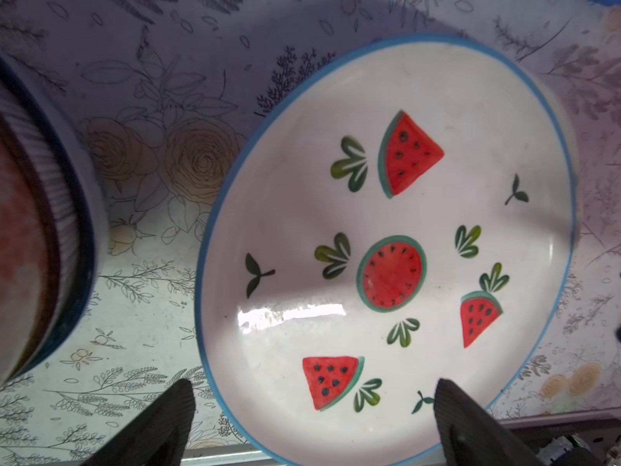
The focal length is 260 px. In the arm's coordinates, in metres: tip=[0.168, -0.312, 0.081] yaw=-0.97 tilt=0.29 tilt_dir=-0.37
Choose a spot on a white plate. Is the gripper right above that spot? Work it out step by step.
White plate: at (283, 209)
Where the gripper would land: (295, 335)
Offset right in the picture ≈ -0.004 m
Offset up in the picture ≈ 0.057 m
Picture right, in the arm's axes = (cos(yaw), sin(yaw)) = (cos(-0.97), sin(-0.97)) = (0.565, -0.825)
Picture up, in the arm's axes = (-sin(yaw), cos(yaw)) = (0.825, 0.565)
Move = offset right × picture right + offset up × picture up = -0.004 × (0.565, -0.825) + 0.057 × (0.825, 0.565) = (0.045, 0.036) m
Goal = tip + move = (0.168, -0.312) + (0.045, 0.036) = (0.213, -0.276) m
Distance to move = √(0.045² + 0.036²) = 0.058 m
Lined up (within 0.02 m)? 0.058 ≥ 0.02, so no
